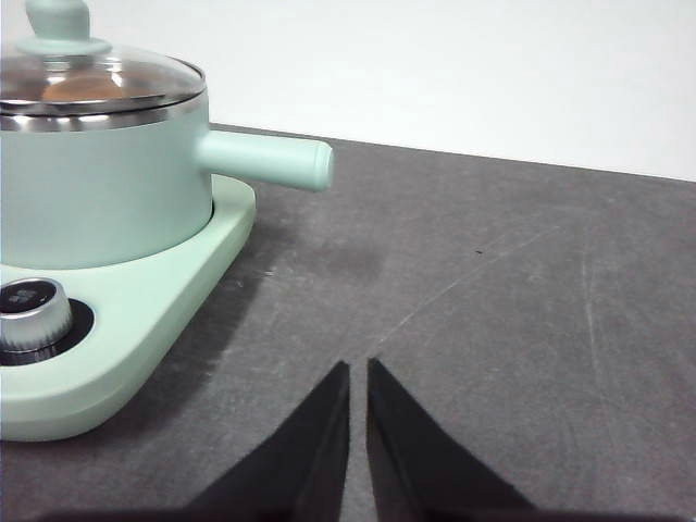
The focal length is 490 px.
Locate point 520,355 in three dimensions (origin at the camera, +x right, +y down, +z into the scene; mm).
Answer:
(111, 65, 334)

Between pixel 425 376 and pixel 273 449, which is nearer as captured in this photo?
pixel 273 449

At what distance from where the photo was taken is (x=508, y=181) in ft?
2.052

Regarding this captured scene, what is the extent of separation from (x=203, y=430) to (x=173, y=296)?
0.073 metres

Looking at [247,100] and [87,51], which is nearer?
[87,51]

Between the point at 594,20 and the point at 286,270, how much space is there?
20.07 inches

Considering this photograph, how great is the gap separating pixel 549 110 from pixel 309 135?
337 millimetres

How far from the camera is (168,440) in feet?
0.830

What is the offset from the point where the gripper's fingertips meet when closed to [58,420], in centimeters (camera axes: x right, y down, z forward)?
(-12.9, 3.9, 8.8)

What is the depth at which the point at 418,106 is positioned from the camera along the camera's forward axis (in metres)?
0.688

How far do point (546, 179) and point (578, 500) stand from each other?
477 mm

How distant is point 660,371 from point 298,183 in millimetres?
272

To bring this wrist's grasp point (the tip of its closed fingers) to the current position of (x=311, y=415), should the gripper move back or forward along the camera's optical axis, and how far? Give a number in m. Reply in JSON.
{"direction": "back", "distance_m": 0.031}

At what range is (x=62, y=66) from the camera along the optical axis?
0.860 feet

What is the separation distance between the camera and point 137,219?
28.3 centimetres

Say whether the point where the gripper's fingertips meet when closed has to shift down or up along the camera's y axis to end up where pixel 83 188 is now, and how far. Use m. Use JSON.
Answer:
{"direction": "up", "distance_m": 0.067}

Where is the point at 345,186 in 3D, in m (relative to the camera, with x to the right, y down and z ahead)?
(-0.013, -0.085, 0.565)

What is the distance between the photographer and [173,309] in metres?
0.264

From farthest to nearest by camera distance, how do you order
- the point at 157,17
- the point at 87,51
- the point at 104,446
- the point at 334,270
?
the point at 157,17 → the point at 334,270 → the point at 87,51 → the point at 104,446

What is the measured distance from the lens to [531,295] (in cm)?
39.9

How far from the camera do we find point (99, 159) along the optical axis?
0.839 ft

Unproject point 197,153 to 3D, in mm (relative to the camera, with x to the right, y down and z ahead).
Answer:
(-97, -65, 300)

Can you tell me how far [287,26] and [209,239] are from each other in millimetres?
458

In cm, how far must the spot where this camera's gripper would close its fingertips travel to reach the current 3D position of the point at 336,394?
2.3

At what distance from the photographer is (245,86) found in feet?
2.334

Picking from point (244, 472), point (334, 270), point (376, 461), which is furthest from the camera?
point (334, 270)

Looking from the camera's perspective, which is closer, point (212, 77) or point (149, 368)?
point (149, 368)
